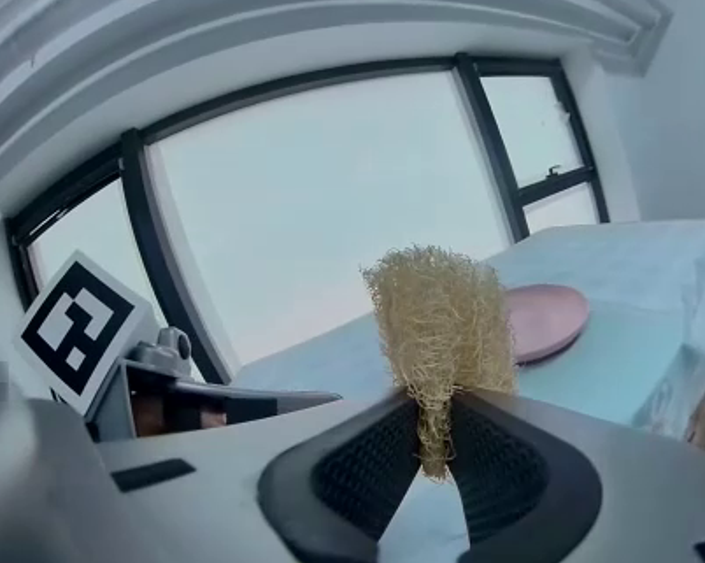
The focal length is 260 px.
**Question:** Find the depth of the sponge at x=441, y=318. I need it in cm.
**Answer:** 9.3 centimeters.

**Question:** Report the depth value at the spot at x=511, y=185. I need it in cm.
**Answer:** 115.6 centimeters.

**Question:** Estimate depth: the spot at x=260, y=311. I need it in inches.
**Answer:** 47.3 inches.

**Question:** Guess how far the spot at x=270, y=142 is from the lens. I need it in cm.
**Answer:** 110.5 centimeters.

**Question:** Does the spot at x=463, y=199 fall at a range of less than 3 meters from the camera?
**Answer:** Yes.

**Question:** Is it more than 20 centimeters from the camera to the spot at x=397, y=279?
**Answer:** No.

